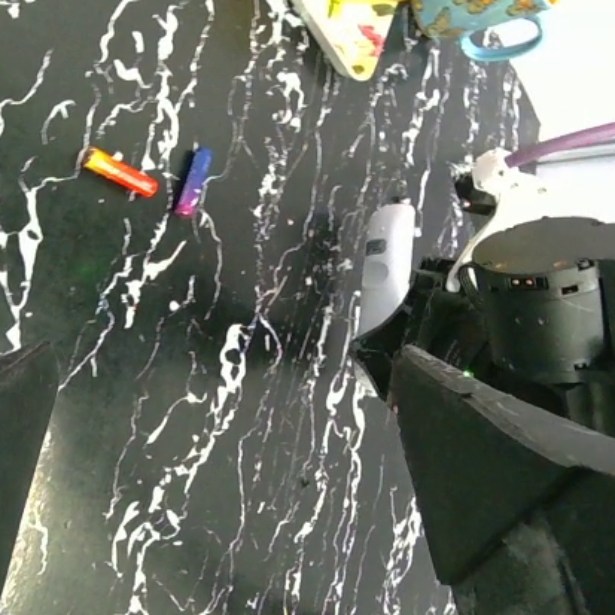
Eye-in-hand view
[request] How far past the fingertips, in the pointing direction, is the small red-orange battery near <99, 160>? [centimeters] Number only.
[reply] 15.3
[request] Measure the sideways offset of the small red-orange battery near <99, 160> from the jaws. [centimeters] Number only. Positive means left.
[reply] +6.4
[request] In which direction and by how much should the end effector translate sideways to align with the small dark purple battery near <201, 163>? [centimeters] Number only. Use signs: + is left.
[reply] +1.5
[request] If the hand keeps moving straight where it points, how far until the fingertips are level with the small dark purple battery near <201, 163>? [centimeters] Number only.
[reply] 19.6
